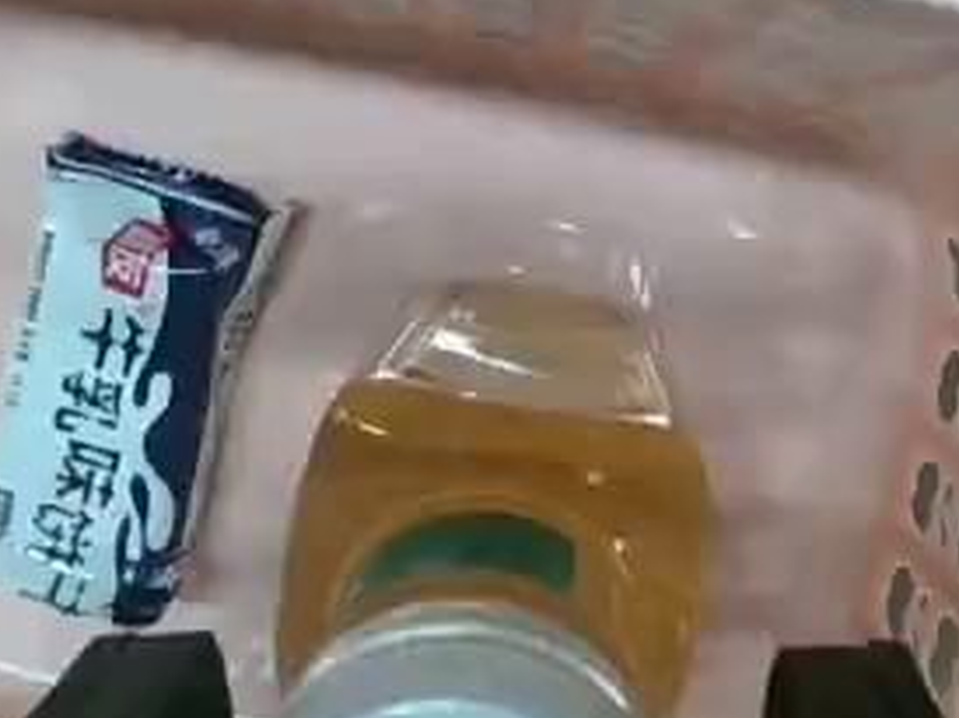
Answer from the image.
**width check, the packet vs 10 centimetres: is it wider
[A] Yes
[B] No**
B

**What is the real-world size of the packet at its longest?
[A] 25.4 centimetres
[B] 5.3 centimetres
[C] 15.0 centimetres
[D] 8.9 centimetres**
D

